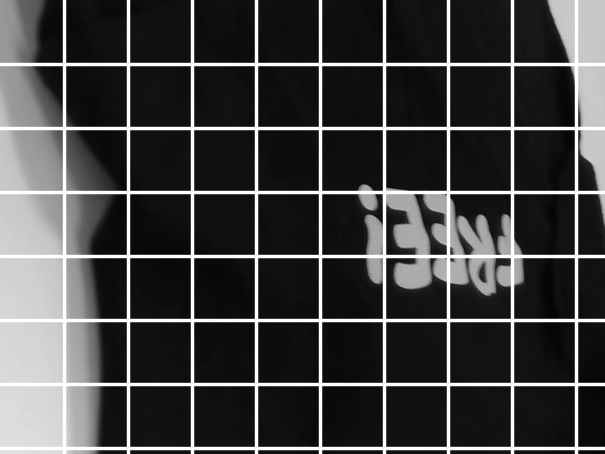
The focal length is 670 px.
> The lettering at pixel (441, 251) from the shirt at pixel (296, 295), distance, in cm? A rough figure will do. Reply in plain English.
Best guess: 13 cm.
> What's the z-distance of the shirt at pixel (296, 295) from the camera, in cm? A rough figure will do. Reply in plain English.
The shirt at pixel (296, 295) sits about 28 cm away.
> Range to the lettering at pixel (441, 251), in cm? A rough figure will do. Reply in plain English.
It's about 38 cm away.
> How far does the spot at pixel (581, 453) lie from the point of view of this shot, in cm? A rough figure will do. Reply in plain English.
It's 45 cm away.
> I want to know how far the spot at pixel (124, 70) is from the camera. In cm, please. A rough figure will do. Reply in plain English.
Estimated at 23 cm.
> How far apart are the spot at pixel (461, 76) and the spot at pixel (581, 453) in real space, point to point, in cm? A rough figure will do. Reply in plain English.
Approximately 26 cm.
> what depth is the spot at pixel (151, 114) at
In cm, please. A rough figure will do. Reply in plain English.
24 cm, roughly.
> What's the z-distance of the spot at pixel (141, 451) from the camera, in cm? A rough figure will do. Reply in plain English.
Approximately 21 cm.
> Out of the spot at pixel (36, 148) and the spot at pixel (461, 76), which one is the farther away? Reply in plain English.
That's the spot at pixel (461, 76).
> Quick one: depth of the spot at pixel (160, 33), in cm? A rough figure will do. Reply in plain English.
Approximately 26 cm.
